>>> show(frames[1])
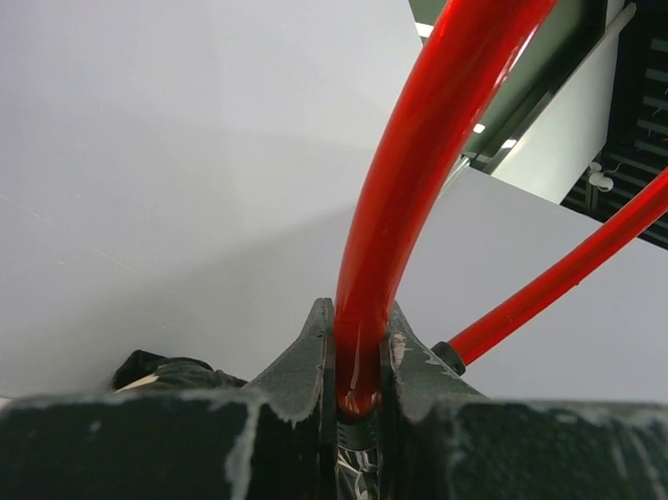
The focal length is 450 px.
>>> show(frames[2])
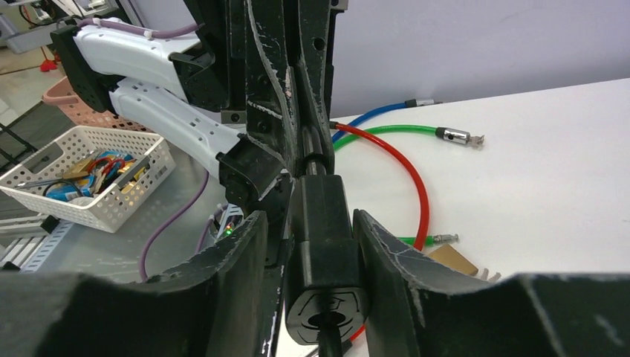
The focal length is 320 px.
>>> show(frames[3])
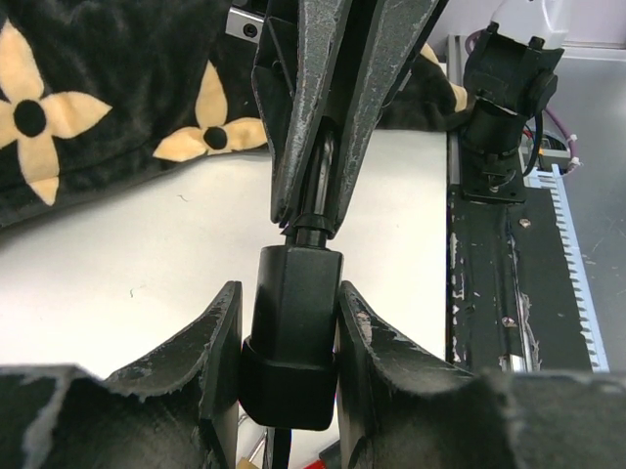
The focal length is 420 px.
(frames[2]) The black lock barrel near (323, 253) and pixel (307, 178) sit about 35 millimetres from each other.
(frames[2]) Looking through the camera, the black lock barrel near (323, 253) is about 102 millimetres away.
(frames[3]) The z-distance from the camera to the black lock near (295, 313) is 113 millimetres.
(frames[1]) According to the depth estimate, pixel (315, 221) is 975 millimetres from the camera.
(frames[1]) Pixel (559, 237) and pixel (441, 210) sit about 296 millimetres from each other.
